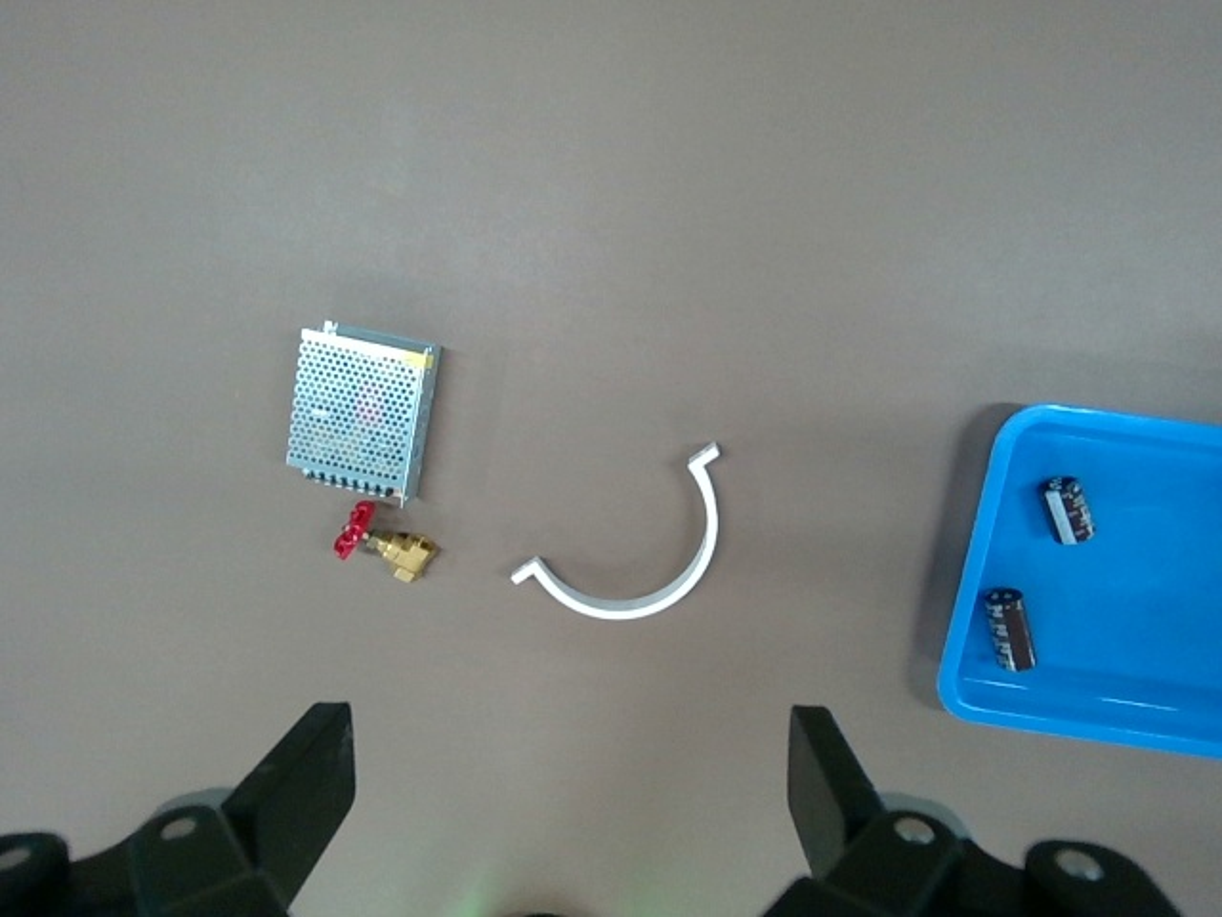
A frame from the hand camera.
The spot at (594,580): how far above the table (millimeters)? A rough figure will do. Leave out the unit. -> 0
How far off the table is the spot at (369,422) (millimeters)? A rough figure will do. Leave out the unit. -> 33
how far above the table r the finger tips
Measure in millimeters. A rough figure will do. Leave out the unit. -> 448
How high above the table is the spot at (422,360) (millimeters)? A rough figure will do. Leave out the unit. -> 37
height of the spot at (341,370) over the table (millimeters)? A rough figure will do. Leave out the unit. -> 33
